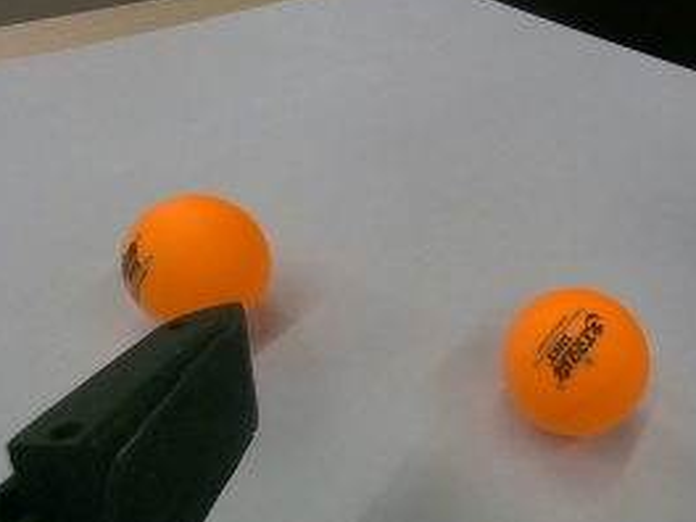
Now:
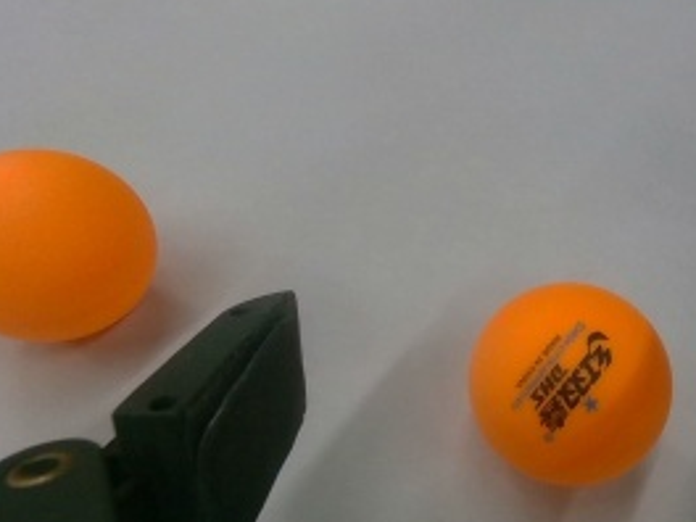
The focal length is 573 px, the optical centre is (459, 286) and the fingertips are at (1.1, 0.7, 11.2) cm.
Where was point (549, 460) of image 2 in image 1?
[561, 405]
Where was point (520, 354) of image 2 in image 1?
[539, 330]
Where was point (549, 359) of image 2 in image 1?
[559, 331]
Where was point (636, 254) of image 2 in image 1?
[630, 287]
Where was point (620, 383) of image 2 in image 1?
[610, 348]
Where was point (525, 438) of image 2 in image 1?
[543, 389]
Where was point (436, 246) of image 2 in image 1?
[474, 276]
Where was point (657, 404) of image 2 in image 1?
[637, 366]
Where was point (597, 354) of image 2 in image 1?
[592, 327]
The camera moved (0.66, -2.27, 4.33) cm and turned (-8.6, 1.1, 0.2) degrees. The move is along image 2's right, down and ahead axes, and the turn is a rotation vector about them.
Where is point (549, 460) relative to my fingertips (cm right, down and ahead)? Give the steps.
Match in image 1: (561, 405)
Lens distortion: small
Without the rotation = (561, 405) rotated by (8.6, -1.1, -0.2) degrees = (548, 317)
Parallax in y = 317 - 460 = -143 px
Pixels from centre = 317 - 286 = 31 px
Depth = (focal length * move down - pixels from centre * move ahead) / parallax = (573 * (-2.27) - 31 * 4.33) / (-143) = (-1300.71 - 134.23) / (-143) = -1434.94 / (-143) = 10.0 cm
Right of the camera = (x - centre x) * depth / focal length = (549 - 459) * 10.0 / 573 = 1.6 cm
Down from the camera = (y - centre y) * depth / focal length = (460 - 286) * 10.0 / 573 = 3.0 cm
Offset = (right, down, depth) - fingertips = (1.6, 3.0, 10.0) - (1.1, 0.7, 11.2) = (0.5, 2.3, -1.2) cm
Would closing now pinch that exact spot? no
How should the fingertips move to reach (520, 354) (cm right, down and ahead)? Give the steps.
Match in image 1: (539, 330)
Lens distortion: small
Without the rotation = (539, 330) rotated by (8.6, -1.1, -0.2) degrees = (528, 244)
Parallax in y = 244 - 354 = -110 px
Pixels from centre = 244 - 286 = -42 px
Depth = (focal length * move down - pixels from centre * move ahead) / parallax = (573 * (-2.27) - (-42) * 4.33) / (-110) = (-1300.71 - (-181.86)) / (-110) = -1118.85 / (-110) = 10.2 cm
Right of the camera = (x - centre x) * depth / focal length = (520 - 459) * 10.2 / 573 = 1.1 cm
Down from the camera = (y - centre y) * depth / focal length = (354 - 286) * 10.2 / 573 = 1.2 cm
Offset = (right, down, depth) - fingertips = (1.1, 1.2, 10.2) - (1.1, 0.7, 11.2) = (0.0, 0.5, -1.0) cm
Would closing now pinch that exact spot? yes
